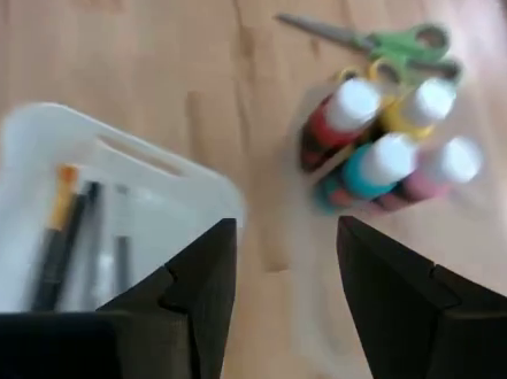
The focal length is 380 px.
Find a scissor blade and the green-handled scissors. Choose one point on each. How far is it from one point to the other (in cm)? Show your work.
Scissor blade: at (342, 35), depth ≈ 37.0 cm
Green-handled scissors: at (413, 48), depth ≈ 37.7 cm
Difference in the image plane ≈ 7.4 cm
Depth difference = 37.7 - 37.0 = 0.7 cm
Total distance = sqrt(difference in the image plane^2 + depth difference^2) = sqrt(7.4^2 + 0.7^2) = 7.4 cm
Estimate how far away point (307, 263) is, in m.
0.301
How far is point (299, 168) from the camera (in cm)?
32.3
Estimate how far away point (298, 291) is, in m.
0.293
